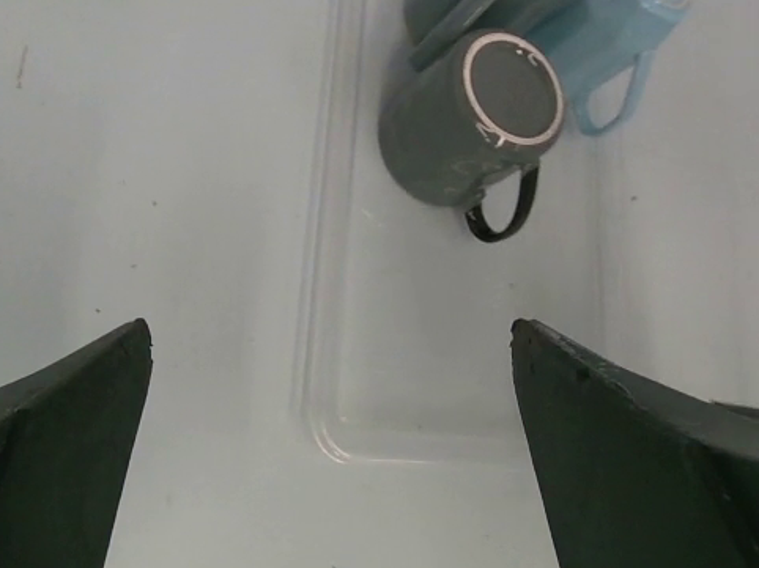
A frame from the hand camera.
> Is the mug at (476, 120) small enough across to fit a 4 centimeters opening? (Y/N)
N
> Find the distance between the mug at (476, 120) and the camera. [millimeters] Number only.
342
